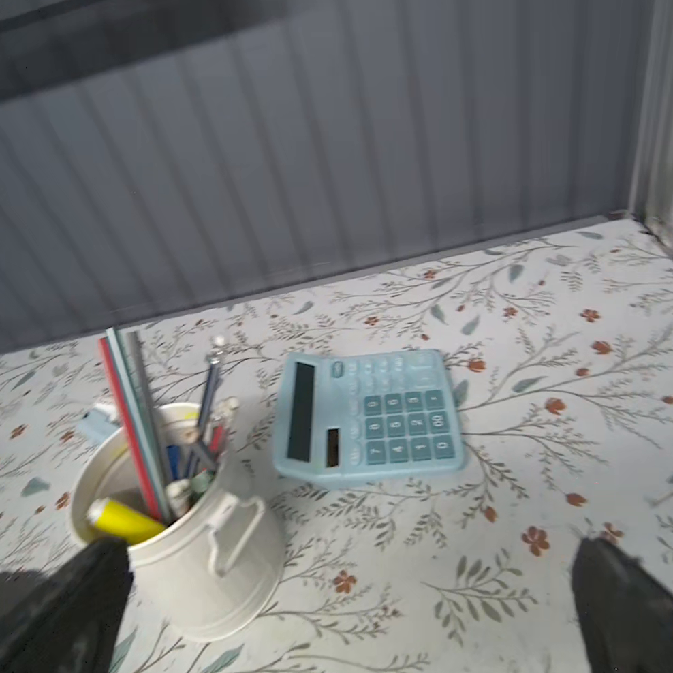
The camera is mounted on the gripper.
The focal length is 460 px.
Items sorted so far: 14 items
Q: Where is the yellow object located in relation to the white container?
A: Inside the white container
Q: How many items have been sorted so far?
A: So far, 14 items have been sorted.
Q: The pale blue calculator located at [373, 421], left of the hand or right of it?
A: right
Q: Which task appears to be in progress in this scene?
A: Tidying or arranging desk stationery
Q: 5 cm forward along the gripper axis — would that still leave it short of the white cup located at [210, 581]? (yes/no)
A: yes
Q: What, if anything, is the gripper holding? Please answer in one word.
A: Nothing
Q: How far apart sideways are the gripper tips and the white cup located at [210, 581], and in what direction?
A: left: 8.1 cm
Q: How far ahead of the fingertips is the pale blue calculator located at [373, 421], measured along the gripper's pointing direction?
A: 22.8 cm
